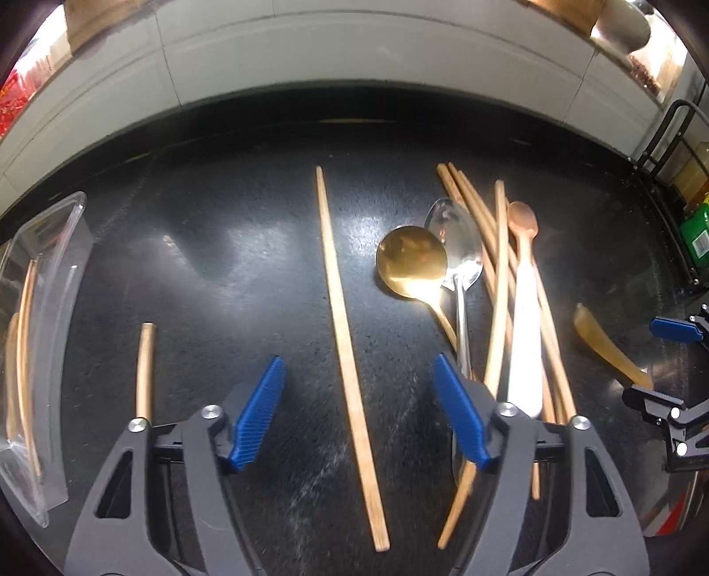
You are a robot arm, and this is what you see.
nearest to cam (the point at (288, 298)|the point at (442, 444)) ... the point at (442, 444)
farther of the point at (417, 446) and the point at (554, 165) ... the point at (554, 165)
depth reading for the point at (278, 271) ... 15 centimeters
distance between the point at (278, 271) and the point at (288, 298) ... 2 centimeters
